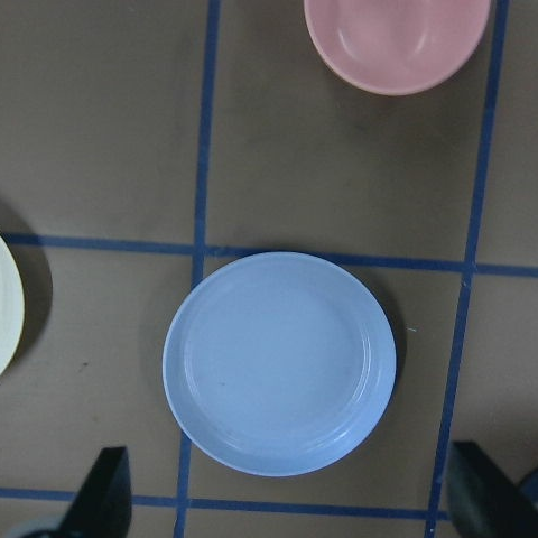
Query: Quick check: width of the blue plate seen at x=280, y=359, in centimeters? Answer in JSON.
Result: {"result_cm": 20.2}
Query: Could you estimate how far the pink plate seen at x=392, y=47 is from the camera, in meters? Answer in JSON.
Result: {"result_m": 0.424}
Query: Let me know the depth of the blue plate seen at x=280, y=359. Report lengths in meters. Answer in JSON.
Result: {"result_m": 0.469}
